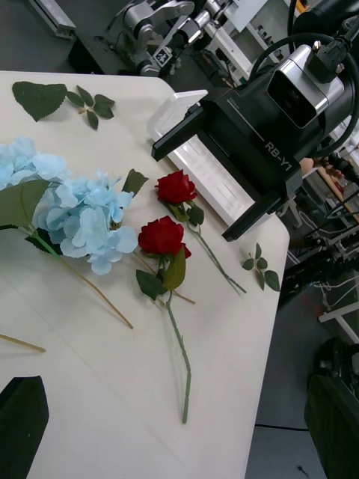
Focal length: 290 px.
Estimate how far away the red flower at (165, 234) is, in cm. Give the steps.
True span ≈ 6.5 cm
Edge pixels: (163, 253), (168, 216)
Span in the image = √((168 − 163)² + (253 − 216)²) = 37 px
Distance = focal length × true span ÷ span in the image = 290 × 6.5 ÷ 37 = 50.9 cm
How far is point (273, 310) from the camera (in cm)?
70.4
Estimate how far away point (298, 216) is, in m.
3.733
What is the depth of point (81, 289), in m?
0.391
